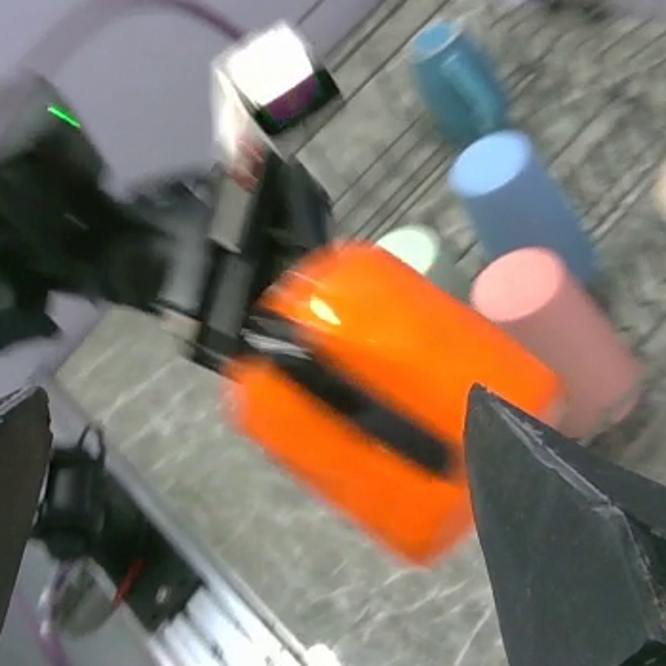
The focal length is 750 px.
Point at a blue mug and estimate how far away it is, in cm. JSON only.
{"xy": [461, 88], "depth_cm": 69.3}
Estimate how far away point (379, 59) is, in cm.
95.7
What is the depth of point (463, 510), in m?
0.224
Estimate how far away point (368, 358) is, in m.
0.230
